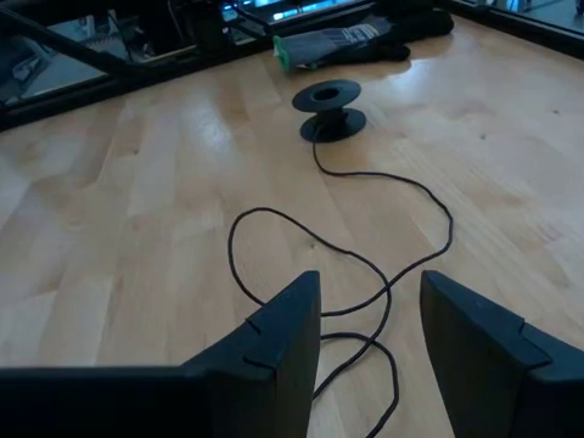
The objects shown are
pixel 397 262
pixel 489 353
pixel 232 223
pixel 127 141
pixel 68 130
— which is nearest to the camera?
pixel 489 353

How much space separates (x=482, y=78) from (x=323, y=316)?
327 mm

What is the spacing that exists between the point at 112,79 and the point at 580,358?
0.72 meters

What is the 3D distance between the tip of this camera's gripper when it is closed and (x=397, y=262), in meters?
0.14

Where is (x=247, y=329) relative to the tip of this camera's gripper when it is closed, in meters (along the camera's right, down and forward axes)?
(-0.030, 0.001, -0.035)

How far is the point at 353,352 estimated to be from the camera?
196 millimetres

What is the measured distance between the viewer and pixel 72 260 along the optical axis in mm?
331

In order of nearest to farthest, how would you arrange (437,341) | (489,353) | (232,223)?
1. (489,353)
2. (437,341)
3. (232,223)

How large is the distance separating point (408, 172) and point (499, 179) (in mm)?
67

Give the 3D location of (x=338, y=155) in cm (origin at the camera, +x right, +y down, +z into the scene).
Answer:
(4.3, -5.7, 35.1)

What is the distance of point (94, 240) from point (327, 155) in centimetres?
21.0

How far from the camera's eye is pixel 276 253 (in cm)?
27.2

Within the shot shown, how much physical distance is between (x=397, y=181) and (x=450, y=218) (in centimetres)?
5.9

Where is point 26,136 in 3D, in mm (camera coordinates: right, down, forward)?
(-373, -116, 597)

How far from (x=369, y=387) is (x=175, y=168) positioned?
0.997 feet

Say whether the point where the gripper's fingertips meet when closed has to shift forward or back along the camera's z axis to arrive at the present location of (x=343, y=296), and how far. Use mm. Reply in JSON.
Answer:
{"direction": "forward", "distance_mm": 119}

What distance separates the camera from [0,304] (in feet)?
1.02

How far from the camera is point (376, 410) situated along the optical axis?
0.17 m

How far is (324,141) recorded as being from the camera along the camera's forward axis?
0.38m

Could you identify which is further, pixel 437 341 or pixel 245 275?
pixel 245 275

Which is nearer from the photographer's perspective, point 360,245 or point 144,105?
point 360,245

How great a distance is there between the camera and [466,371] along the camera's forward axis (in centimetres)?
7.3

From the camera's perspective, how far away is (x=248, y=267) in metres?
0.27

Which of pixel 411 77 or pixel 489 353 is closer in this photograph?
pixel 489 353

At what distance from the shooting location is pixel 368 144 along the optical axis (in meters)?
0.35

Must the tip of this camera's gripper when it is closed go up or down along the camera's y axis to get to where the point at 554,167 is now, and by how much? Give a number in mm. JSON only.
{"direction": "up", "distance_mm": 56}

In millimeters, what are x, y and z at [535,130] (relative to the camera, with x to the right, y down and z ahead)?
(198, -72, 300)
